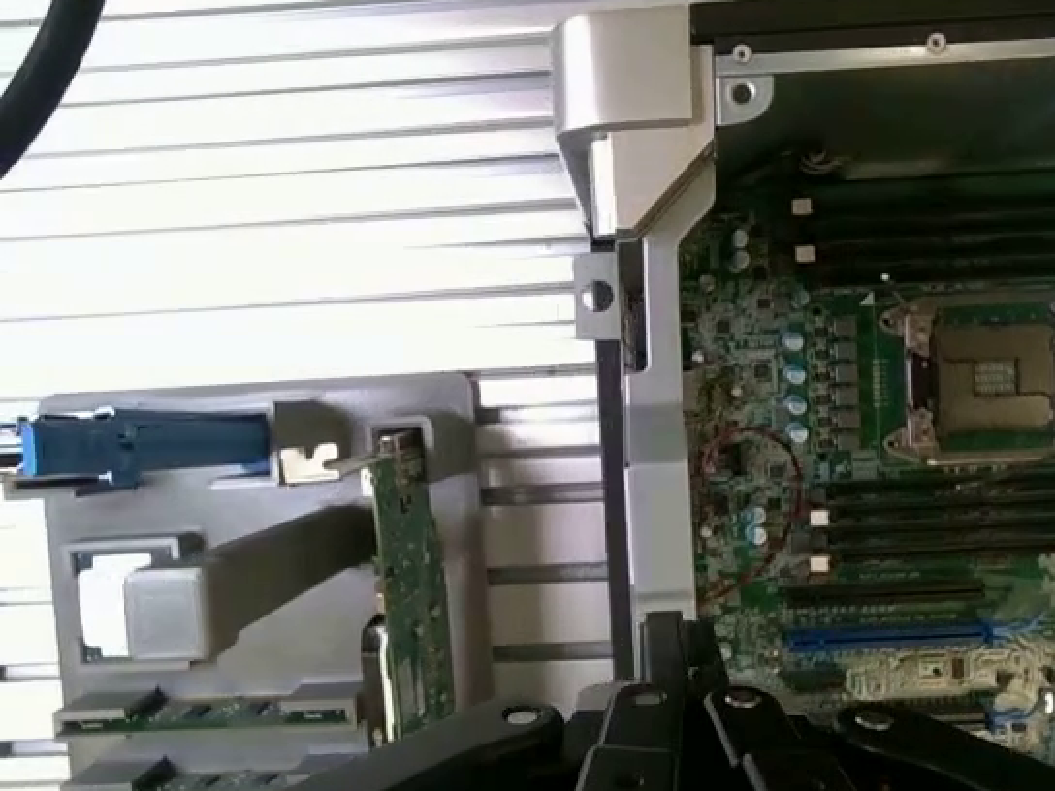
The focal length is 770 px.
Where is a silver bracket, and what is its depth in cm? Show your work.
Position in the image: (596, 284)
Endpoints: (594, 255), (599, 340)
Apparent size = sqrt((599 - 594)**2 + (340 - 255)**2) = 85 px
True size ~ 2.4 cm
Depth = focal length * true size / apparent size = 770 * 2.4 / 85 = 21.7 cm
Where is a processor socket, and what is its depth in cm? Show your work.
Position in the image: (993, 361)
Endpoints: (986, 296), (991, 462)
Apparent size = sqrt((991 - 986)**2 + (462 - 296)**2) = 166 px
True size ~ 7.5 cm
Depth = focal length * true size / apparent size = 770 * 7.5 / 166 = 34.8 cm
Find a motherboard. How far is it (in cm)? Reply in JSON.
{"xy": [962, 410], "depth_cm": 34.3}
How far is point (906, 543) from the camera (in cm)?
34.7
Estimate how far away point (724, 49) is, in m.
0.196
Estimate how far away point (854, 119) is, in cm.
27.2
